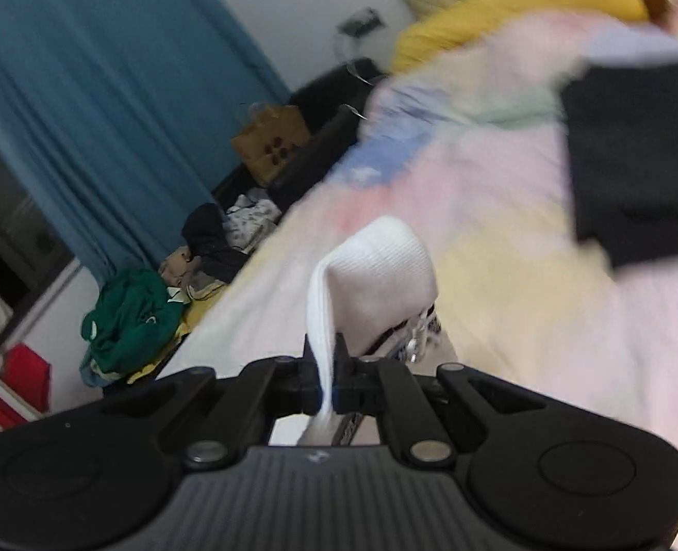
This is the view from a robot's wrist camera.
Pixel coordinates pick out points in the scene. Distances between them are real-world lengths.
[INFO] the spot at pixel <266, 57> / the spot at pixel <590, 168> distance: 1.75 m
[INFO] est. distance the spot at pixel <282, 295> to the spot at pixel <482, 17>: 0.83 m
[INFO] depth reading for the spot at pixel <133, 88>: 1.35 m
[INFO] the spot at pixel <279, 115> camera range: 1.47 m
